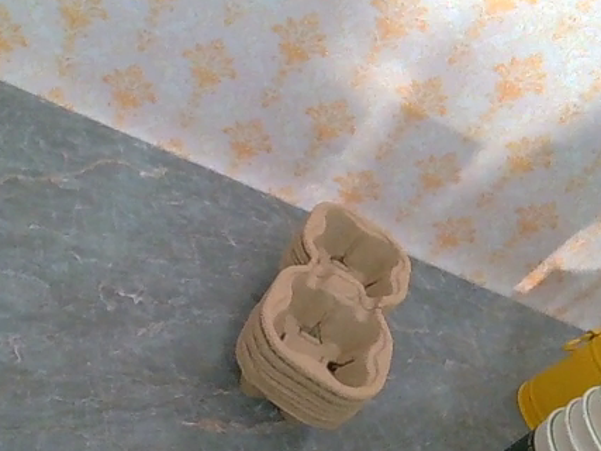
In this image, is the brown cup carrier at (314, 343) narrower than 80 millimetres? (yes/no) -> No
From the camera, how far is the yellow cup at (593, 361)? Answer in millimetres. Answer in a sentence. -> The estimated depth of the yellow cup at (593, 361) from the camera is 523 millimetres.
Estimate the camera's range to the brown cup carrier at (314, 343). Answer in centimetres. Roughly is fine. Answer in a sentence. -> The depth of the brown cup carrier at (314, 343) is 46 centimetres.
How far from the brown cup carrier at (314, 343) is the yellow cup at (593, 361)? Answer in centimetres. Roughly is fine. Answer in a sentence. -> distance from the yellow cup at (593, 361) to the brown cup carrier at (314, 343) is roughly 29 centimetres
